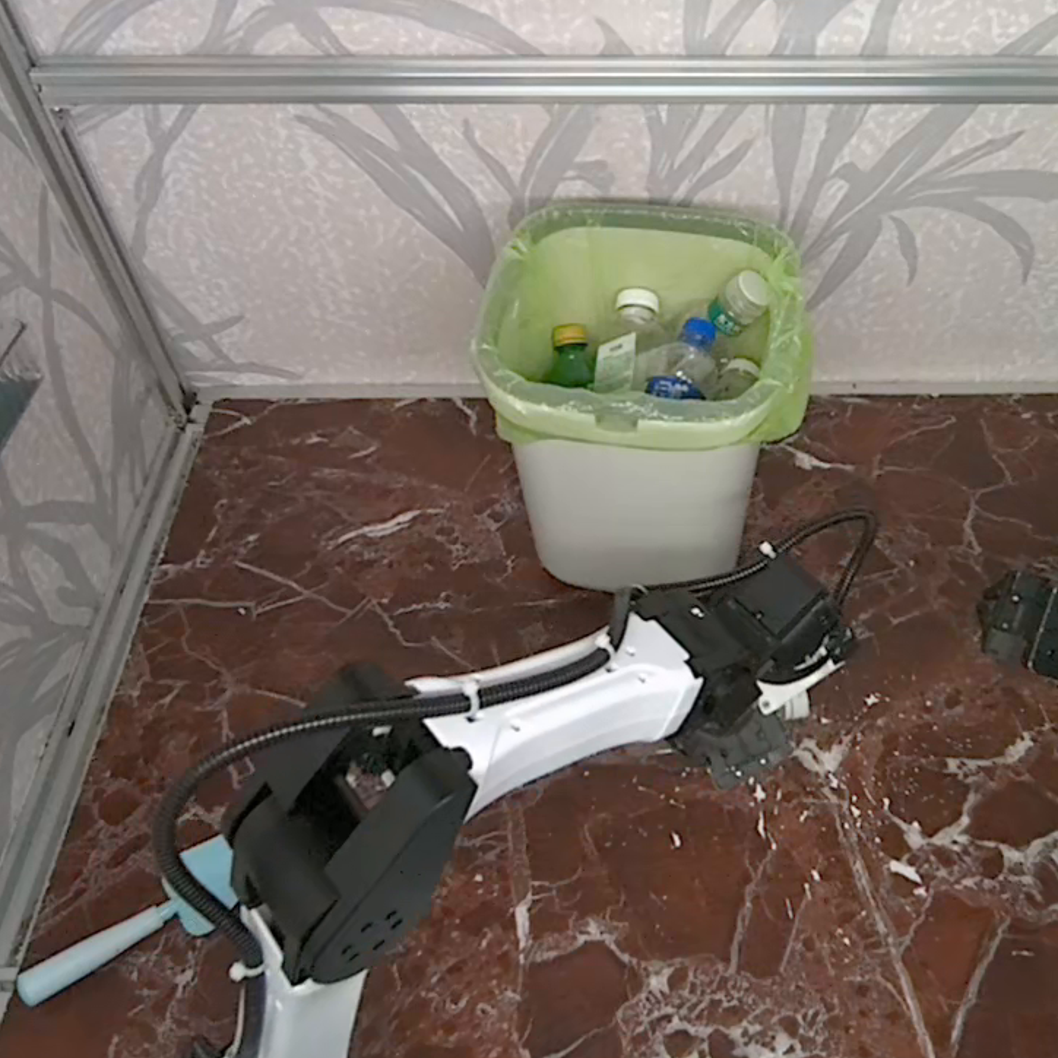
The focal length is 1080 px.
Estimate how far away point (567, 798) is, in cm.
93.1
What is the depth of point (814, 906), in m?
0.868
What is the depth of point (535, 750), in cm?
55.1
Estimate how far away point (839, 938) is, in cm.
85.4
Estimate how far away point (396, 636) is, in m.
1.038
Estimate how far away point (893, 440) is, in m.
1.204
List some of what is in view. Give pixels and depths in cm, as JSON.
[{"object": "green bottle yellow cap", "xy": [575, 366], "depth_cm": 103.2}, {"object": "green bin liner bag", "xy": [548, 266], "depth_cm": 96.8}]
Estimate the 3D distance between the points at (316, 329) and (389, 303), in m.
0.098
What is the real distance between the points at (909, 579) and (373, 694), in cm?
69.7
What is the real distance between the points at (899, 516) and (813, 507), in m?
0.091
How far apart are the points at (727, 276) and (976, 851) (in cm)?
53.9
